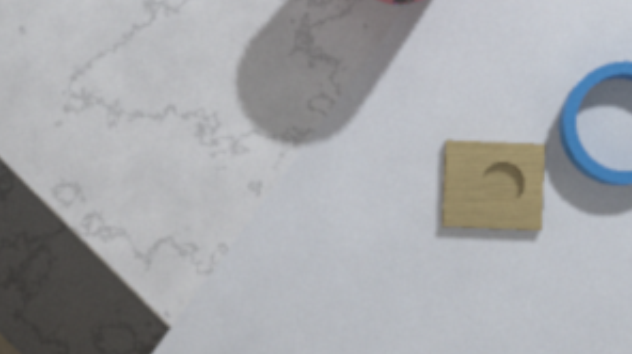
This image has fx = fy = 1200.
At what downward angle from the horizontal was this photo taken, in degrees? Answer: roughly 85°
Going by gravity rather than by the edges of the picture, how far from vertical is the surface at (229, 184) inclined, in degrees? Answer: roughly 90°
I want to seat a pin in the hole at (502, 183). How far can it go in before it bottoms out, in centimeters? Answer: roughly 0.7cm
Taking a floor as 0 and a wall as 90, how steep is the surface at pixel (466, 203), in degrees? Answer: roughly 0°
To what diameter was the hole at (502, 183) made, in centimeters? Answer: roughly 3.4cm
